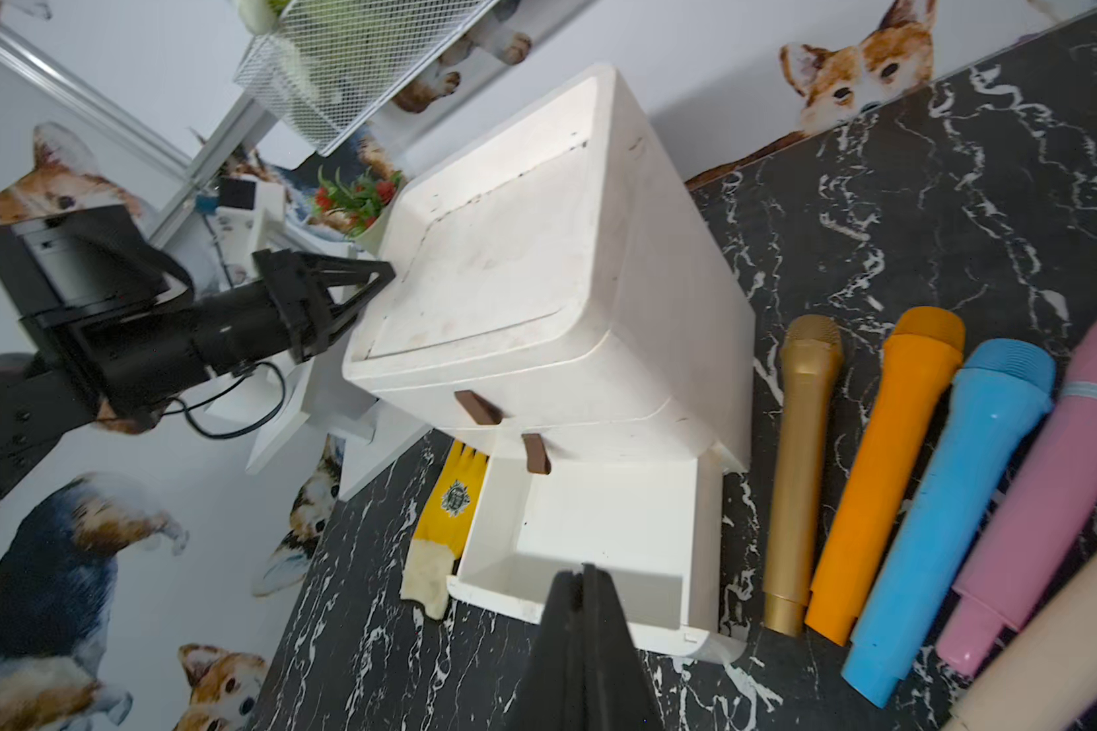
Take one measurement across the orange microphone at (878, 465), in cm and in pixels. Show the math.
Actual size ≈ 23.2 cm
Opposite edges: (813, 629), (941, 309)
Size in the image = √((941 − 813)² + (629 − 309)²) = 345 px
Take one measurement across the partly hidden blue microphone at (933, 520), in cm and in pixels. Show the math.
Actual size ≈ 23.3 cm
Opposite edges: (847, 681), (1028, 344)
Size in the image = √((1028 − 847)² + (681 − 344)²) = 383 px
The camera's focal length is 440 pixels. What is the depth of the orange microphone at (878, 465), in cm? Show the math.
Depth = focal length × actual size ÷ size in the image = 440 × 23.2 ÷ 345 = 29.6 cm
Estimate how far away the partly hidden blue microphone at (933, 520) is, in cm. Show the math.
Depth = focal length × actual size ÷ size in the image = 440 × 23.3 ÷ 383 = 26.8 cm
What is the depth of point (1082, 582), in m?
0.24
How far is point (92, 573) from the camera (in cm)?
59.9
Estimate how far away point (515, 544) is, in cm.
49.8
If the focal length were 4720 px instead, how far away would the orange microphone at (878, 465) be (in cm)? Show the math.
Depth = focal length × actual size ÷ size in the image = 4720 × 23.2 ÷ 345 = 317.4 cm
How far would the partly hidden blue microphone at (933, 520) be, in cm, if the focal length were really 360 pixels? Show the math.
Depth = focal length × actual size ÷ size in the image = 360 × 23.3 ÷ 383 = 21.9 cm
